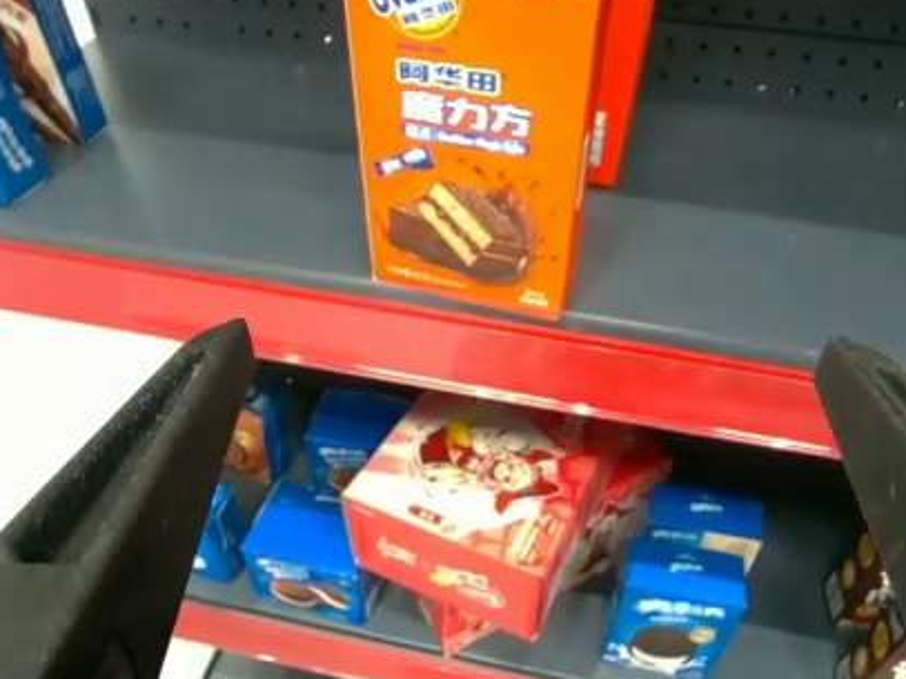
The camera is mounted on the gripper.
gripper aperture needed for the blue cookie box near (682, 588)?
1: 146 mm
2: 65 mm
3: 97 mm
4: 44 mm
3: 97 mm
Who's closer to the camera, the blue cookie box near (682, 588) or the orange cardboard box near (473, 52)?
1: the blue cookie box
2: the orange cardboard box
2: the orange cardboard box
What's the camera's distance to the bare grey shelf board near (791, 230)?
1: 1091 mm
2: 429 mm
3: 1739 mm
4: 684 mm
2: 429 mm
